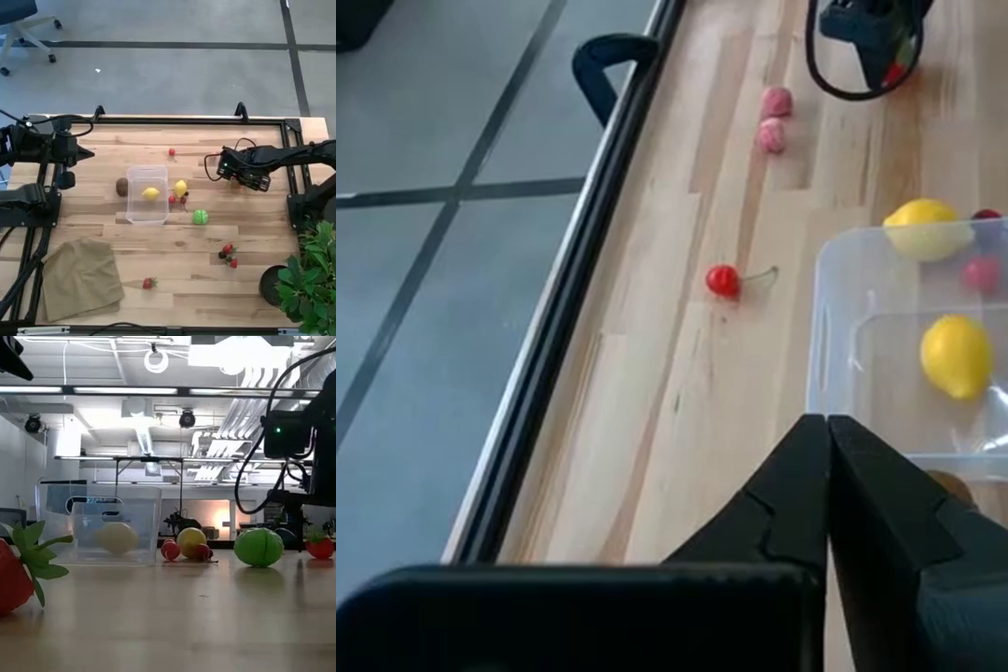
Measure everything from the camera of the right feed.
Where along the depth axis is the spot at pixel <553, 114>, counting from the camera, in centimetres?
220.5 cm
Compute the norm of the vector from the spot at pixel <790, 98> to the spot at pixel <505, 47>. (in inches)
93.0 in
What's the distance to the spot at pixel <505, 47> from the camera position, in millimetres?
2573 mm
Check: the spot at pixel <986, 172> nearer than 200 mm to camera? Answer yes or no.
no
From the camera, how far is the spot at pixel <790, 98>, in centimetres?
54.2 cm
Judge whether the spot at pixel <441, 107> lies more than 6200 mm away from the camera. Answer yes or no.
no
